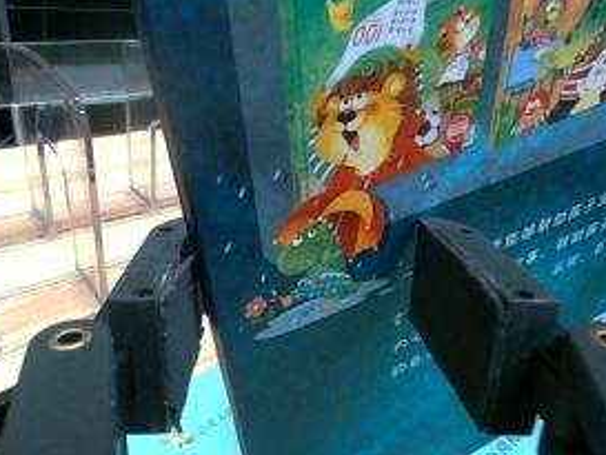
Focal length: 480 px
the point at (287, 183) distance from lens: 8 cm.
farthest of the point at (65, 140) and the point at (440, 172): The point at (65, 140).
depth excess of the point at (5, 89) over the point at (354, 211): 21 cm.
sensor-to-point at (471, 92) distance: 9 cm.
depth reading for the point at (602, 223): 15 cm.
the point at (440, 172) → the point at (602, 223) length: 8 cm.
